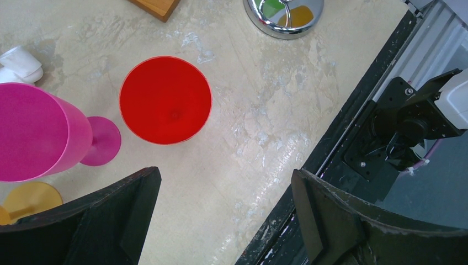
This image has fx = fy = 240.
The red cup at x=164, y=92 appears at a camera distance of 28 cm.
From the fingertips, the distance to the pink cup at x=52, y=138 comes to 25 cm.
